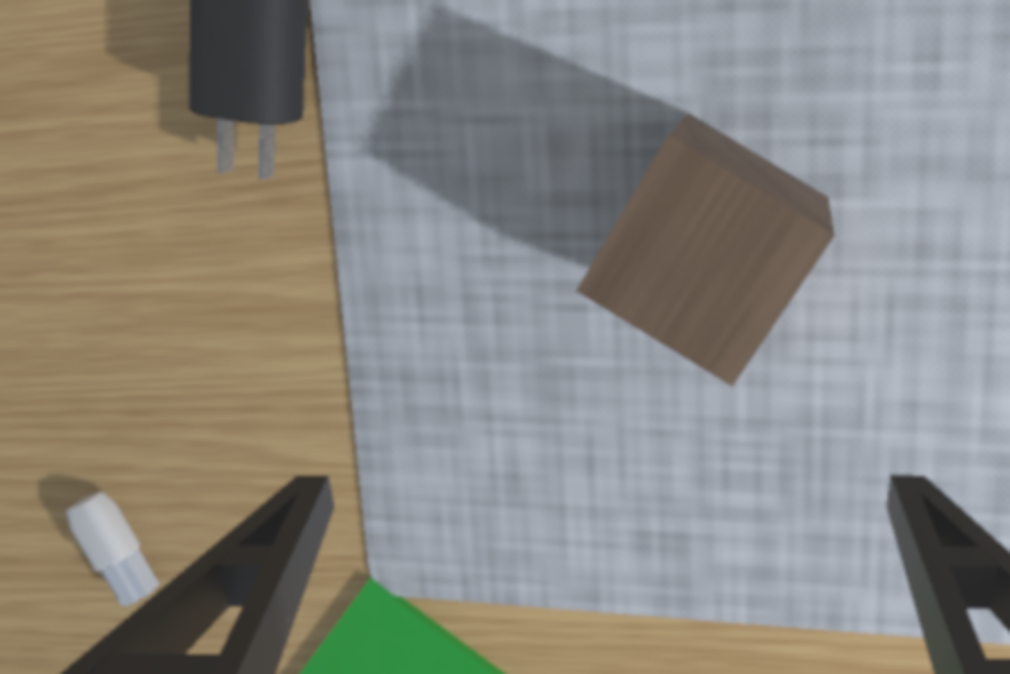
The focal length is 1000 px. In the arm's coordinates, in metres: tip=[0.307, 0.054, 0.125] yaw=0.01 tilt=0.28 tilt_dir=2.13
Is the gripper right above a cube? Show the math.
Cube: at (710, 248)
Going straight down, the gripper lands at: (694, 260)
Error right in the image ≈ 0.004 m
Error up in the image ≈ 0.003 m
Image right, in the arm's axes = (cos(yaw), sin(yaw)) = (cos(0.01), sin(0.01)) = (1.000, 0.010)
Image up, in the arm's axes = (-sin(yaw), cos(yaw)) = (-0.010, 1.000)
Move = error right * image right + error up * image up = 0.004 * (1.000, 0.010) + 0.003 * (-0.010, 1.000) = (0.004, 0.003) m
Target = tip + move = (0.307, 0.054) + (0.004, 0.003) = (0.311, 0.057) m
Length of the move = sqrt(0.004^2 + 0.003^2) = 0.005 m
Lined up (within 0.02 m)? 0.005 < 0.02, so yes
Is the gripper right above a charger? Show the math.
Charger: at (246, 61)
Going straight down, the gripper lands at: (694, 260)
Error right in the image ≈ -0.123 m
Error up in the image ≈ 0.046 m
Image right, in the arm's axes = (cos(yaw), sin(yaw)) = (cos(0.01), sin(0.01)) = (1.000, 0.010)
Image up, in the arm's axes = (-sin(yaw), cos(yaw)) = (-0.010, 1.000)
Move = error right * image right + error up * image up = -0.123 * (1.000, 0.010) + 0.046 * (-0.010, 1.000) = (-0.123, 0.045) m
Target = tip + move = (0.307, 0.054) + (-0.123, 0.045) = (0.184, 0.099) m
Length of the move = sqrt((-0.123)^2 + 0.045^2) = 0.131 m
Lined up (within 0.02 m)? 0.131 >= 0.02, so no
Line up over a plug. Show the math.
Plug: at (112, 547)
Going straight down, the gripper lands at: (694, 260)
Error right in the image ≈ -0.197 m
Error up in the image ≈ -0.113 m
Image right, in the arm's axes = (cos(yaw), sin(yaw)) = (cos(0.01), sin(0.01)) = (1.000, 0.010)
Image up, in the arm's axes = (-sin(yaw), cos(yaw)) = (-0.010, 1.000)
Move = error right * image right + error up * image up = -0.197 * (1.000, 0.010) + (-0.113) * (-0.010, 1.000) = (-0.196, -0.115) m
Target = tip + move = (0.307, 0.054) + (-0.196, -0.115) = (0.111, -0.061) m
Length of the move = sqrt((-0.196)^2 + (-0.115)^2) = 0.227 m
Already lined up (within 0.02 m)? 0.227 >= 0.02, so no
